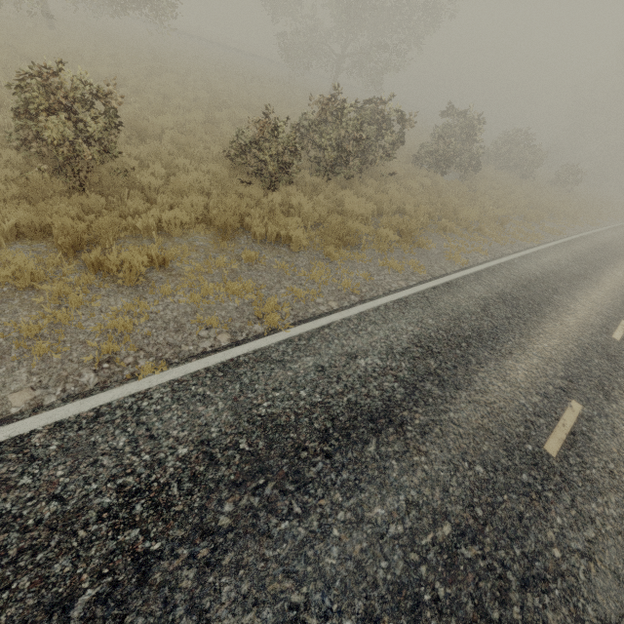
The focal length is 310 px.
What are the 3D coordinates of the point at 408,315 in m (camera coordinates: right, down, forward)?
(1.96, 0.07, 6.38)

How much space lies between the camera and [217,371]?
4.14m

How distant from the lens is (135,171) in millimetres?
7324

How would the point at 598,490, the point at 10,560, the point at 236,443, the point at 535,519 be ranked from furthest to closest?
the point at 598,490 > the point at 535,519 > the point at 236,443 > the point at 10,560

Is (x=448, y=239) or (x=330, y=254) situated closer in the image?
(x=330, y=254)

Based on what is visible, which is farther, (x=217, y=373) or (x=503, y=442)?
(x=503, y=442)

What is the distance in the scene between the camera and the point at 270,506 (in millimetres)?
3074

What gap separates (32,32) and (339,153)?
665 inches

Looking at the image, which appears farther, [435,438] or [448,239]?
[448,239]

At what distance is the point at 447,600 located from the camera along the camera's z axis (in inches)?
114

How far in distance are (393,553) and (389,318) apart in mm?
3872

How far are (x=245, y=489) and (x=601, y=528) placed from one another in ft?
14.6

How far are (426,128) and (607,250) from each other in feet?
85.0

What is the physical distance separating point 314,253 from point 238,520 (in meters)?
5.83

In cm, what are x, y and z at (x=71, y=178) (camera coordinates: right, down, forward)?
(-498, -276, 646)

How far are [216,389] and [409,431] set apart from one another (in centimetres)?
259

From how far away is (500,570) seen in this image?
3.20 m

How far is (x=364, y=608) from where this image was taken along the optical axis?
2.68m

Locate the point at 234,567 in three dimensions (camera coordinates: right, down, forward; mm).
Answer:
(-658, 2173, 2648)

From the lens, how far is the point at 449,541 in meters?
3.28

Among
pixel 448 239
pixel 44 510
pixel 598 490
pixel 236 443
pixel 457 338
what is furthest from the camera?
pixel 448 239

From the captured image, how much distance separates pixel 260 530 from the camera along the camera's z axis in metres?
2.90
